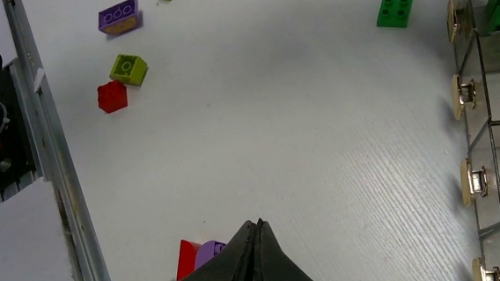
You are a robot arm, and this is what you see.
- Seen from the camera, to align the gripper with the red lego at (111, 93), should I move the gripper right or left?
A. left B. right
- A
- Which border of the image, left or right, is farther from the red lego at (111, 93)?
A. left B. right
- B
